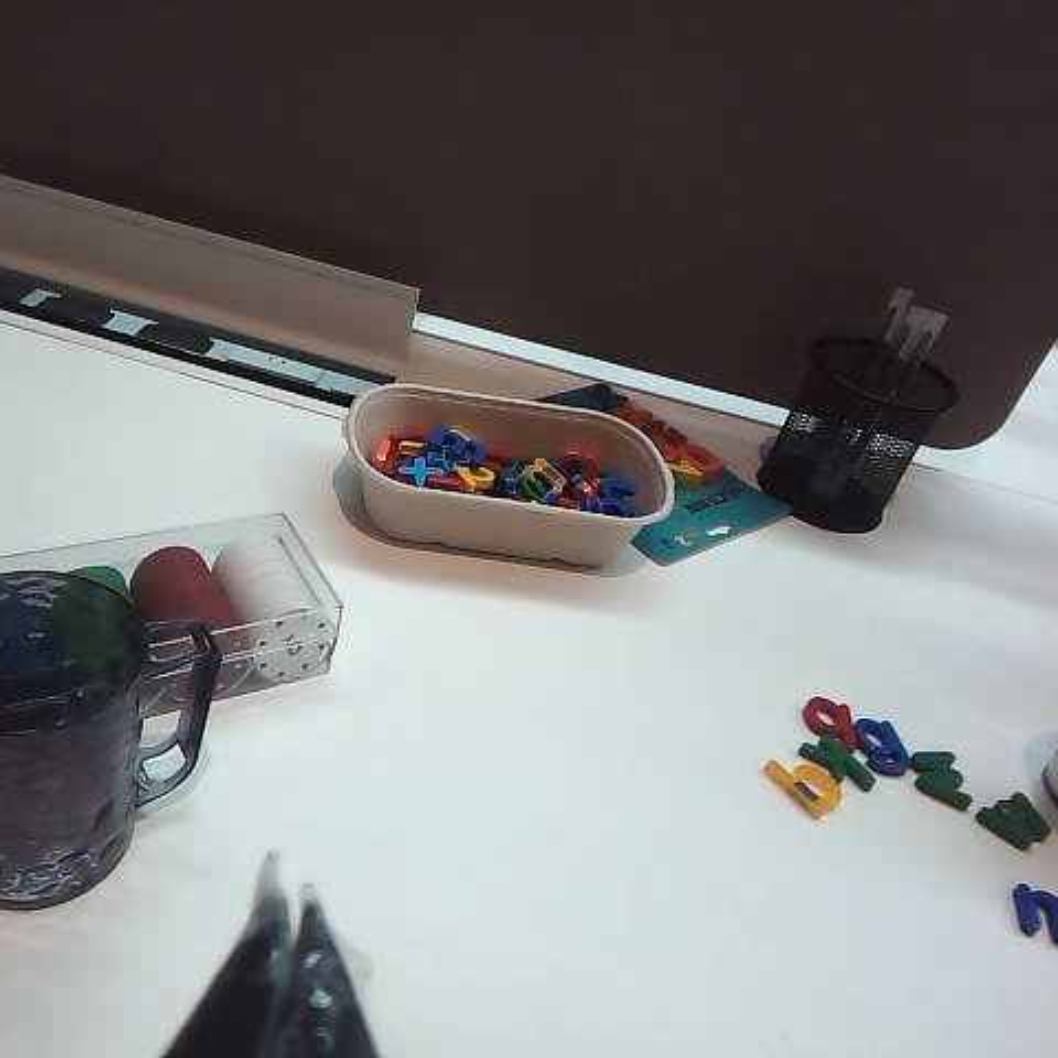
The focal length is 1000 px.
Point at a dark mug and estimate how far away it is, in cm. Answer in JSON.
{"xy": [45, 735], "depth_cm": 30.6}
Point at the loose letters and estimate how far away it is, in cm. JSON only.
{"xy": [900, 770], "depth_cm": 48.9}
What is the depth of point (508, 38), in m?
0.64
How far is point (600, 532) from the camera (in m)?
0.55
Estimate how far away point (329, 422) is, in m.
0.66
